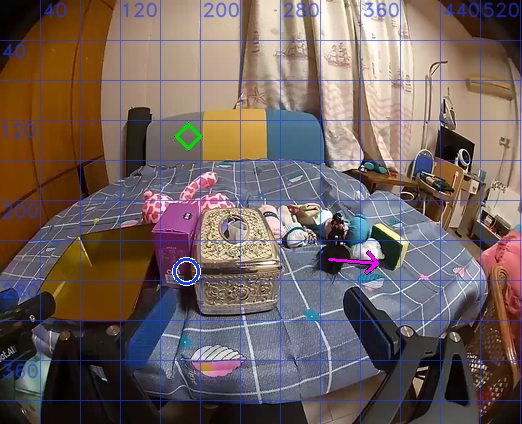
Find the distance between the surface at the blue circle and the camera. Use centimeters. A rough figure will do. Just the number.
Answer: 31
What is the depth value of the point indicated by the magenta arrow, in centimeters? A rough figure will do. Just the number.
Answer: 40
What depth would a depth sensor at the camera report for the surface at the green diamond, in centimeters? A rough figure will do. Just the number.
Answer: 105
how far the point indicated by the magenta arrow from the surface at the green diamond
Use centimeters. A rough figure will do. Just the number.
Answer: 113
